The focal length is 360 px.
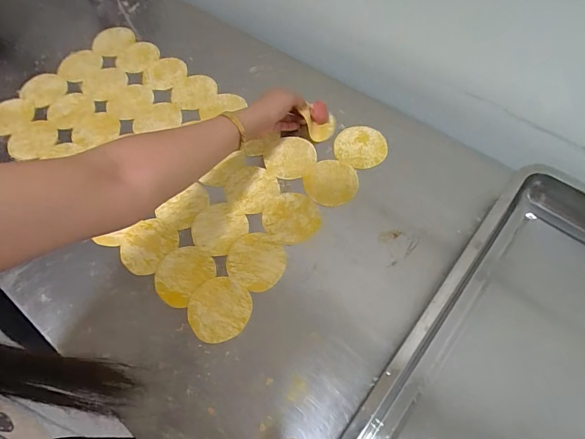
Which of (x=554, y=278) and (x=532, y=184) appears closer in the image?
(x=532, y=184)

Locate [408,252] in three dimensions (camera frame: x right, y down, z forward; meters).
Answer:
(0.162, 0.047, 0.505)

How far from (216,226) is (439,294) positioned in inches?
12.43

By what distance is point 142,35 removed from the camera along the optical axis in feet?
2.816

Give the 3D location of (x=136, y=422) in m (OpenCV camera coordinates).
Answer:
(-0.183, 0.238, 0.426)

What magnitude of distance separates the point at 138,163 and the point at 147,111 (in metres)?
0.349

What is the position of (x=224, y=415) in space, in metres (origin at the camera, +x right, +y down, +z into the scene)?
(-0.080, 0.232, 0.429)

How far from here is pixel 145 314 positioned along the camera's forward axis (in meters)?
0.488

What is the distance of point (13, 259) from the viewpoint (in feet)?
0.854

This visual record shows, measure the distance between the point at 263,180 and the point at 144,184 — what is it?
0.776 ft

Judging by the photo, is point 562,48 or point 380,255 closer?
point 380,255

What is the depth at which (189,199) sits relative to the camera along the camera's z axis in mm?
565

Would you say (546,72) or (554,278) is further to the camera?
(554,278)

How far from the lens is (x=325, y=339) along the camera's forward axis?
1.515ft

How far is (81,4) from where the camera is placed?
0.895m

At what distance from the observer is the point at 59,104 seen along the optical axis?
0.661 meters

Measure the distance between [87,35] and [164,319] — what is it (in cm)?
83.6

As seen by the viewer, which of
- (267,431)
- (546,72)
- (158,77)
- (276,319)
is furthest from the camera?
(158,77)

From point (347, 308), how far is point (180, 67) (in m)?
0.548

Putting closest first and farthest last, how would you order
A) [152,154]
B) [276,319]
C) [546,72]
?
[152,154] < [276,319] < [546,72]

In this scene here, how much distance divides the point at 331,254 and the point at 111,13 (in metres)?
0.832

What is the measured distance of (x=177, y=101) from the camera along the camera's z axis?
65.9cm

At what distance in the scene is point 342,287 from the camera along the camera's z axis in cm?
48.8
